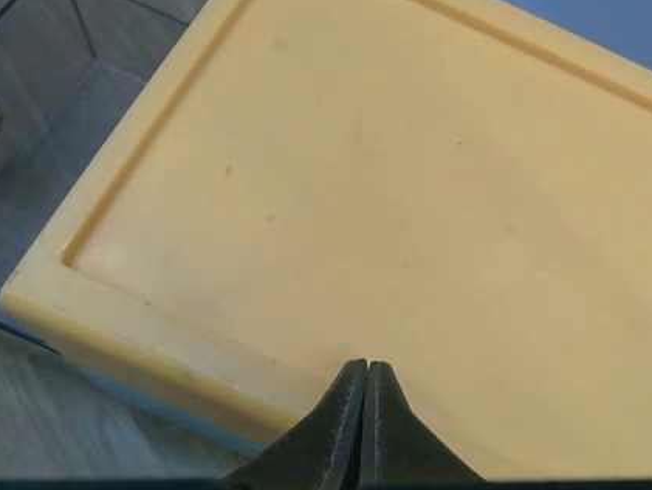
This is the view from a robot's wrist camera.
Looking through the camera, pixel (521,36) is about 8.1 in away.
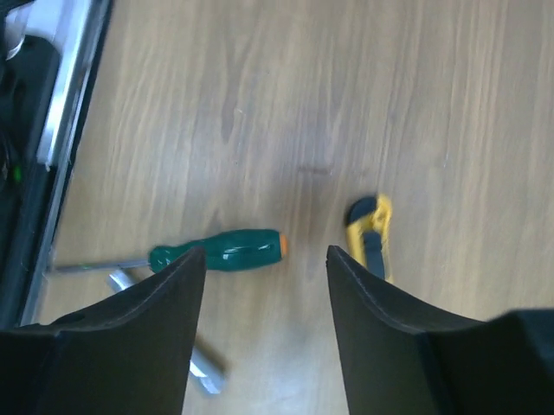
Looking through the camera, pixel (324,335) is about 9.3 in away.
